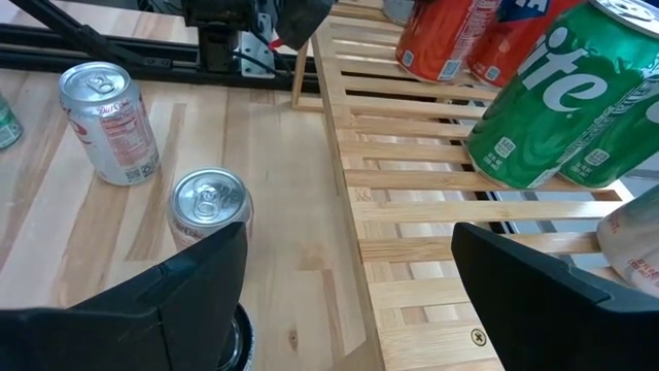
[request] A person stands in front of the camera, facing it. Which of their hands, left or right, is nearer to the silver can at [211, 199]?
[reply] right
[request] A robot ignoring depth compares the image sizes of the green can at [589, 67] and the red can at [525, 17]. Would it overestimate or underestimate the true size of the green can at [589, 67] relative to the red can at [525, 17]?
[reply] overestimate
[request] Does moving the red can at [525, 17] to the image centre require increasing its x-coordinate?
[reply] no
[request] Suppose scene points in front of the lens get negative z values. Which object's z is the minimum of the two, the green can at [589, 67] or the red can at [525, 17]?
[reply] the red can
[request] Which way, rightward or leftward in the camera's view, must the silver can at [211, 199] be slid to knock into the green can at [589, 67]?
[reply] rightward
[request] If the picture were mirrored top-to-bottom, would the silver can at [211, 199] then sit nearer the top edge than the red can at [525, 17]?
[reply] yes
